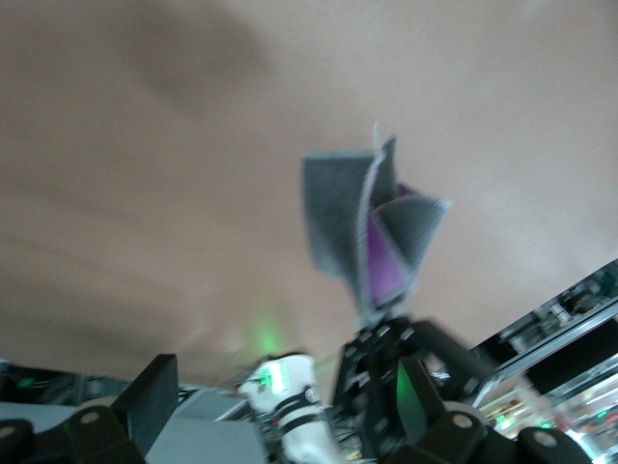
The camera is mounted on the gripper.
- the grey cloth at column 372, row 227 along-axis offset from the jaw tips: 11.7 centimeters
- gripper-frame in-plane end effector move to the grey cloth at column 372, row 227: 5.4 centimeters right, then 5.8 centimeters up
